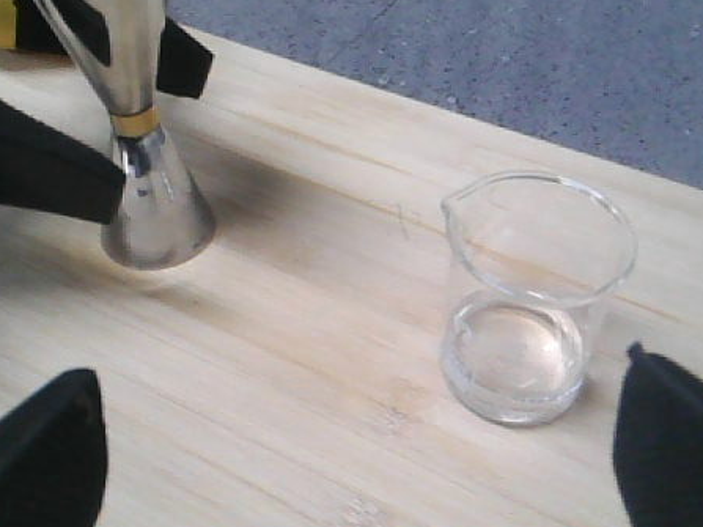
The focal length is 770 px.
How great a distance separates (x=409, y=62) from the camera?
1.292ft

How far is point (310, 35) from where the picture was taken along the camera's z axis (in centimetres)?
41.0

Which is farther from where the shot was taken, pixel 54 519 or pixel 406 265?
pixel 406 265

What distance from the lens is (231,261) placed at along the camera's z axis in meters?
0.274

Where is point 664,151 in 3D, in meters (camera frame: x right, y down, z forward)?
(0.143, -0.051, 0.347)

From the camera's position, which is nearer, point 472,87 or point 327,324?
point 327,324

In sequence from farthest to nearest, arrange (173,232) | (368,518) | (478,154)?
(478,154) > (173,232) > (368,518)

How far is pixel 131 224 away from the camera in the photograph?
0.261m

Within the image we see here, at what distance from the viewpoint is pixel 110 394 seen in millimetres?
237

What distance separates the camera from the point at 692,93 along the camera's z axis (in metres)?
0.378

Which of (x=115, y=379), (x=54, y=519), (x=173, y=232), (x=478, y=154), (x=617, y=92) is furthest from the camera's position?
(x=617, y=92)

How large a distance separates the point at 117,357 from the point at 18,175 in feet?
0.213

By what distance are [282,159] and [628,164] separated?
155 millimetres

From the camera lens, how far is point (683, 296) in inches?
10.43

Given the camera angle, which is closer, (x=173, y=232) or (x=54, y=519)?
(x=54, y=519)

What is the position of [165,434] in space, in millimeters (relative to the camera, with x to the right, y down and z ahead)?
(-53, 49, 227)

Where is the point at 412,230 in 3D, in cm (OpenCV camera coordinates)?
(2.3, -1.2, 28.5)

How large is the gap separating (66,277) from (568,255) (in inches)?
6.69

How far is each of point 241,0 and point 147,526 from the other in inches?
12.28

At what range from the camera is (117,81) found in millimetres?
223

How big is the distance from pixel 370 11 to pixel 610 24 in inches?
5.32

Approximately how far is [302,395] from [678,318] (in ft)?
0.419

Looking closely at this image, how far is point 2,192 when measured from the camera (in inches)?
8.58
